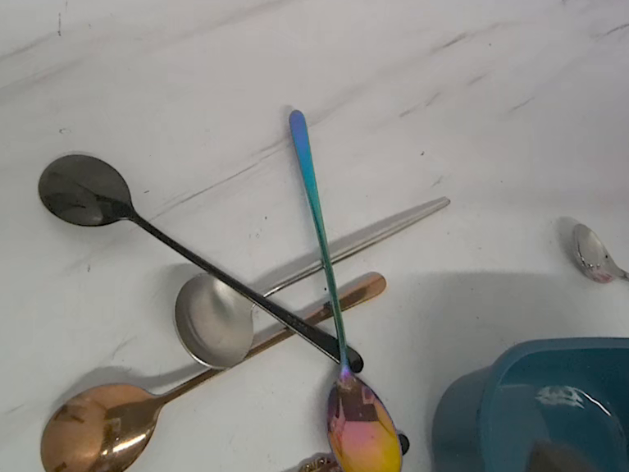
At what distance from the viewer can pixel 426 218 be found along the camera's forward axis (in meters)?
0.39

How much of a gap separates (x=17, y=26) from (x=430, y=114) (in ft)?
0.96

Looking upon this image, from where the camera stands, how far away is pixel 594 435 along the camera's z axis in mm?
385

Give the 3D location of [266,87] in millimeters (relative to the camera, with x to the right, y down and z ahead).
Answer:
(-34, -97, 370)

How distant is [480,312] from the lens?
0.39 metres

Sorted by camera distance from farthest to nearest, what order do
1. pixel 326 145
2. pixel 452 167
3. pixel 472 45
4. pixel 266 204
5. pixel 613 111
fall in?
pixel 613 111
pixel 472 45
pixel 452 167
pixel 326 145
pixel 266 204

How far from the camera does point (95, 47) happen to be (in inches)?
12.86

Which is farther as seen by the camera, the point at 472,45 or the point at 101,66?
the point at 472,45

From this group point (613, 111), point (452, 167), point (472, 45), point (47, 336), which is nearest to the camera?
point (47, 336)

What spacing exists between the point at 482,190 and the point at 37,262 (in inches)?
11.99

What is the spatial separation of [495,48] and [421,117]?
4.43 inches

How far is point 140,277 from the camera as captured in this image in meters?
0.30

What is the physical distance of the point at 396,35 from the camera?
0.43 m

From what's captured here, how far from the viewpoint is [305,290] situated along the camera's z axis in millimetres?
342

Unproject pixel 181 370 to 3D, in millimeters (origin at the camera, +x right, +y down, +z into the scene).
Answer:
(-72, 66, 300)

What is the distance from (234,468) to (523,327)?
0.701ft

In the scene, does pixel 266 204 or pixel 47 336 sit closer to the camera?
pixel 47 336

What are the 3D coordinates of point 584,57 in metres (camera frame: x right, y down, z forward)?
(0.238, -0.153, 0.514)

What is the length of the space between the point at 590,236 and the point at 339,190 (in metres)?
0.20

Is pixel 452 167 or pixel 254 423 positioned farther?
pixel 452 167

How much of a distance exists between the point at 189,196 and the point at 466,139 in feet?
0.72

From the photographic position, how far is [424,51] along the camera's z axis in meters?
0.44

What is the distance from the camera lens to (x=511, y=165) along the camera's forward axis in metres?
0.44
